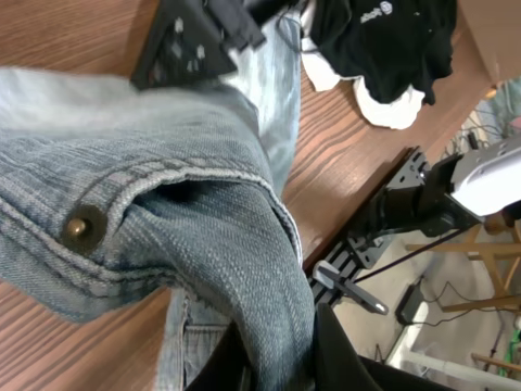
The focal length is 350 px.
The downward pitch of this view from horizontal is 60 deg.
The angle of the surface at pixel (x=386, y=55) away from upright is 82 deg.
